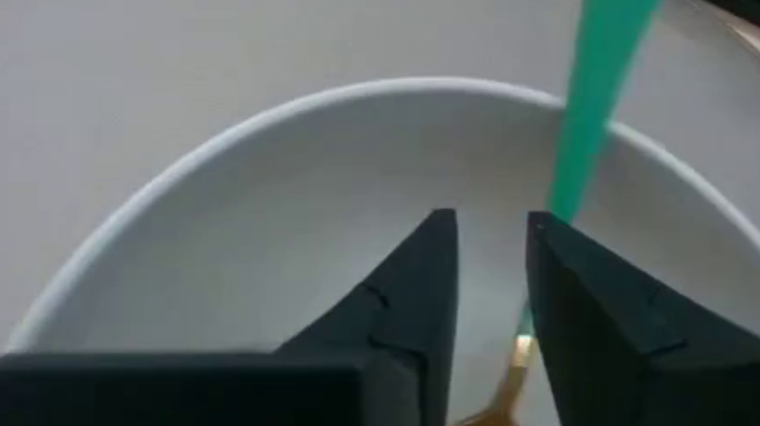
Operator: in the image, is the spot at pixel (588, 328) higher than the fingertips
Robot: No
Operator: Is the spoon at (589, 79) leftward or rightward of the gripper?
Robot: Right
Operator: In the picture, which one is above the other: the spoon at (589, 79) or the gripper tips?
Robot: The spoon at (589, 79)
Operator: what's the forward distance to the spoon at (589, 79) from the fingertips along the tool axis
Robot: 2.1 cm
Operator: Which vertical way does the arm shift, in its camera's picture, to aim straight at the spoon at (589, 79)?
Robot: Up
